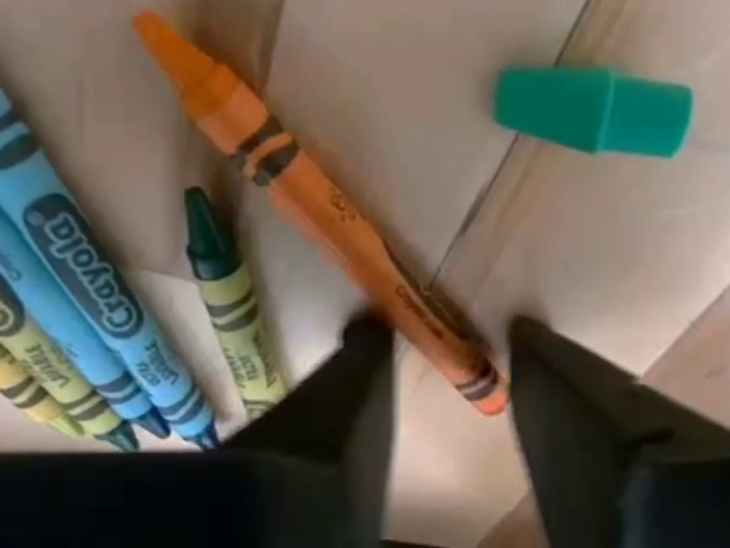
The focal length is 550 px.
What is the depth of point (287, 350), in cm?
10.8
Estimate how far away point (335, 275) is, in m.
0.096
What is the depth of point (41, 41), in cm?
7.2
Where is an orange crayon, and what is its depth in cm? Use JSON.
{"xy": [311, 205], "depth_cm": 8.1}
